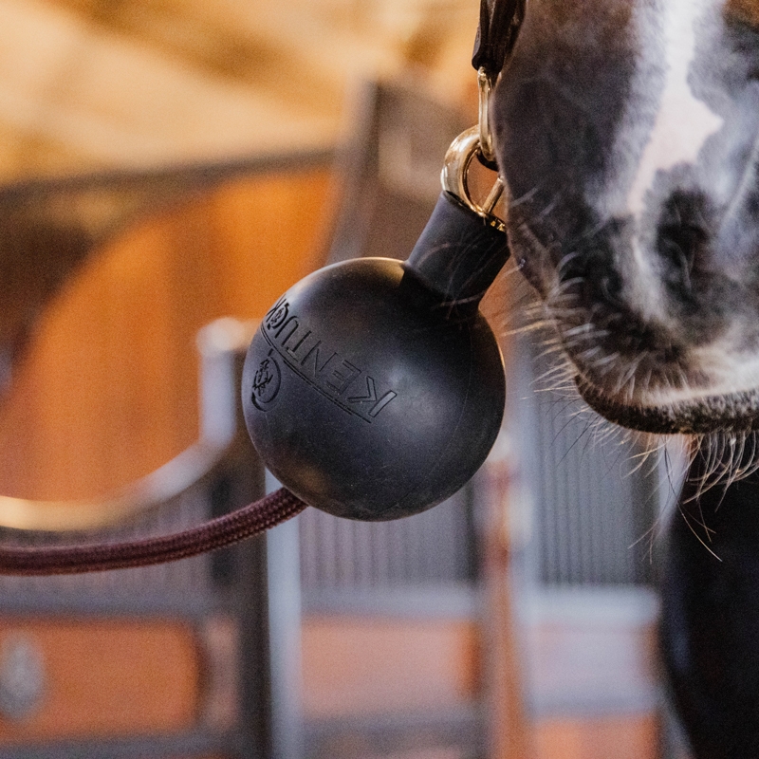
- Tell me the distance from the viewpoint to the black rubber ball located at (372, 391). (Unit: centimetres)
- ~54 cm.
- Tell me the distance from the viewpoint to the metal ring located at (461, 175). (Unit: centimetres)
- ~56 cm.
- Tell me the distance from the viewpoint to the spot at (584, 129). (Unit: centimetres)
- ~48 cm.
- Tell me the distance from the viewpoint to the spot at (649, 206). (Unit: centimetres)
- ~48 cm.
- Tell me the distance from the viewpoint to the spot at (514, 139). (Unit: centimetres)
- ~50 cm.
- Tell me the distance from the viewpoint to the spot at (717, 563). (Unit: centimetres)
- ~65 cm.
